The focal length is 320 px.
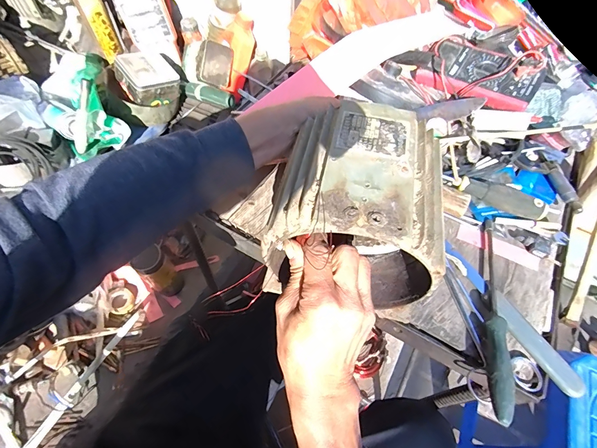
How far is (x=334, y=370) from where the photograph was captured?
264 mm

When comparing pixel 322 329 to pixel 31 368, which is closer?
pixel 322 329

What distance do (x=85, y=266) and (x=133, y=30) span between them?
0.827m

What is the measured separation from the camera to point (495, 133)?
1.602 ft

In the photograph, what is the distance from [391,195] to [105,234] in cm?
25.7

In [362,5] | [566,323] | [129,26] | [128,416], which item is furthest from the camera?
[566,323]

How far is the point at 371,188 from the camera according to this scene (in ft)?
0.858

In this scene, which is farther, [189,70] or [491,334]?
[189,70]

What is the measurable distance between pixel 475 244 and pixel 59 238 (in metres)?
0.463

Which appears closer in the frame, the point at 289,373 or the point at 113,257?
the point at 289,373

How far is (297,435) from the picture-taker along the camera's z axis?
10.18 inches

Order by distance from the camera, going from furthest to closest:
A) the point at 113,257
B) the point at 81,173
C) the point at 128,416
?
the point at 128,416 > the point at 113,257 > the point at 81,173

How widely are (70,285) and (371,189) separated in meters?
0.277

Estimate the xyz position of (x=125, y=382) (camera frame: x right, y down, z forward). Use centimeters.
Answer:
(-38.3, 35.1, 71.6)

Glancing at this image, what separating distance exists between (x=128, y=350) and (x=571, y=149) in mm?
964

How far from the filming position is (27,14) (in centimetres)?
129.7

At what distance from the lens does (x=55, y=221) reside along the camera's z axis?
26.1cm

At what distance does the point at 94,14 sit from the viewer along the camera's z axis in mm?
790

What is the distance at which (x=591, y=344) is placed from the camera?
119.5 centimetres

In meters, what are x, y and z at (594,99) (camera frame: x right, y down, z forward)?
(0.458, -0.193, 0.500)

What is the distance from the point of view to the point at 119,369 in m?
0.728

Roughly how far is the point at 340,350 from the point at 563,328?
1.383 meters

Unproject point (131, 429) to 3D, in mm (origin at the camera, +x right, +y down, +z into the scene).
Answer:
(-243, 298, 468)
